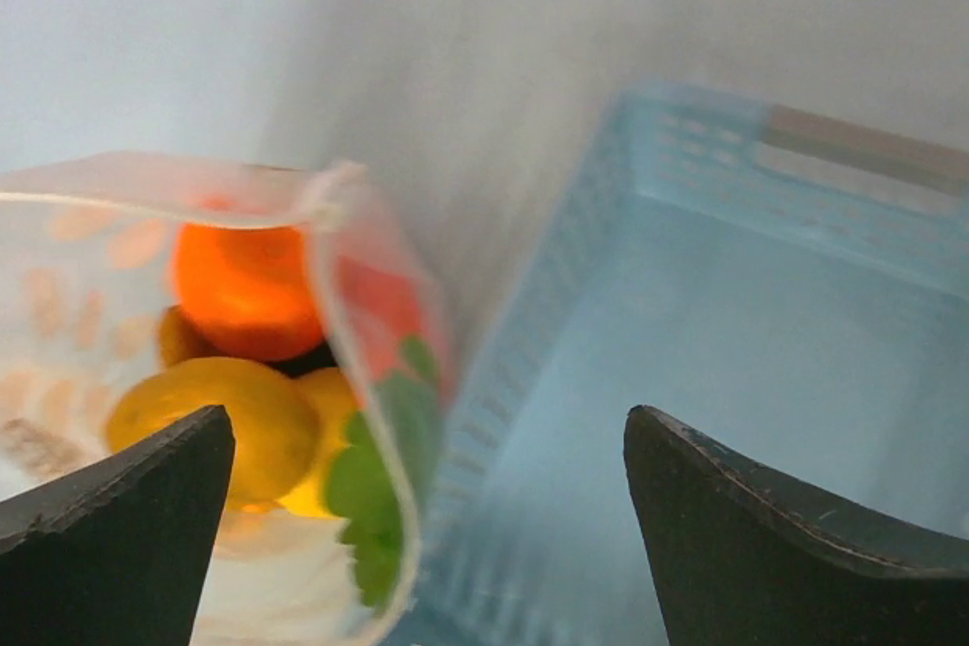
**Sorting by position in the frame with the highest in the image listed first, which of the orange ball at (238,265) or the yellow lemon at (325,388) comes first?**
The orange ball

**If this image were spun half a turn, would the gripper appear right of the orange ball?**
No

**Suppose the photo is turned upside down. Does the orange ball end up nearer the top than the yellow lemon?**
No

